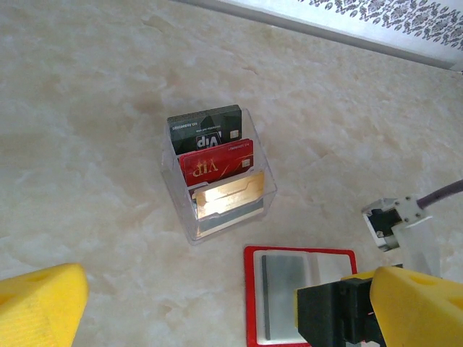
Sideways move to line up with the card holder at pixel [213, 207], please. 0.7 in left
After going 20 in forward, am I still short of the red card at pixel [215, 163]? no
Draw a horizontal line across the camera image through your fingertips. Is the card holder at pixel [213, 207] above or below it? above
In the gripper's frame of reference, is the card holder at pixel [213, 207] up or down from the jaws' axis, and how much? 3.5 in down
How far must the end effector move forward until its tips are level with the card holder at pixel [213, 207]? 7.3 in
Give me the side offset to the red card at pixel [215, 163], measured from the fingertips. 0.5 in left
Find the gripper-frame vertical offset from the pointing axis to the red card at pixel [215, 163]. 1.9 in down
